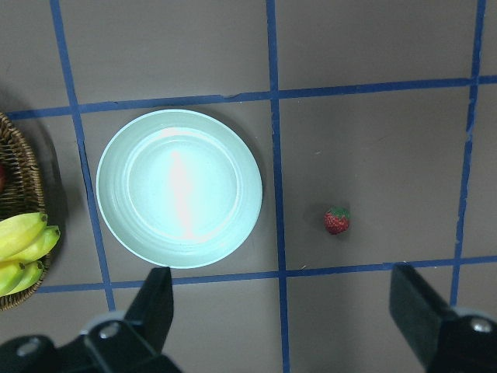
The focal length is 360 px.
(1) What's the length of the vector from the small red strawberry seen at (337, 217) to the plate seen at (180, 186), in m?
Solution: about 0.198m
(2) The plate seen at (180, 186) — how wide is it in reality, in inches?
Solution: about 7.7in
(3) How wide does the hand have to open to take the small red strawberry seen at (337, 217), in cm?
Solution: about 3.0cm
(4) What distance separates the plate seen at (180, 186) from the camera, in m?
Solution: about 0.452m
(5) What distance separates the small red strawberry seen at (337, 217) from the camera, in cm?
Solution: about 44.8cm
